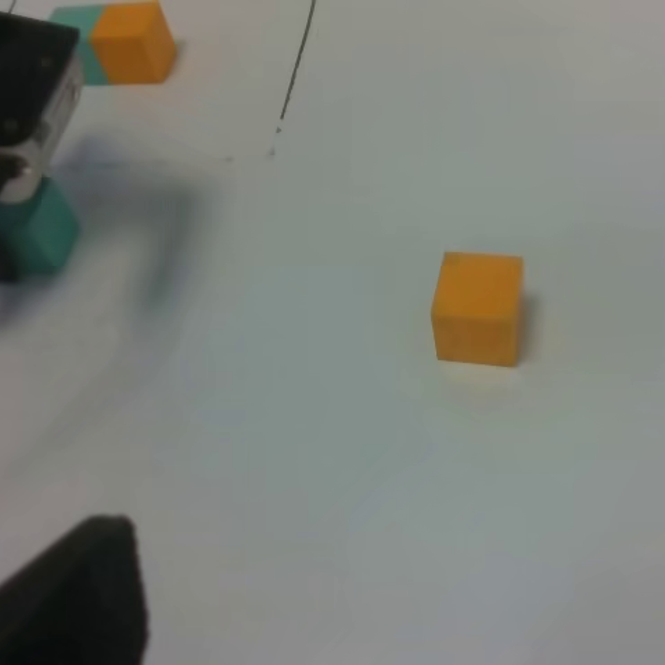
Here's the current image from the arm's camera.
Operator: If I exchange the positions of the teal block at 38,227 and the orange block at 477,301, which way does the teal block at 38,227 travel in this photo, left or right?
A) left
B) right
Robot: B
Operator: Taking leftward in the camera view as positive, is the sideways position of the orange block at 477,301 minus that of the gripper positive or negative?
A) positive
B) negative
Robot: B
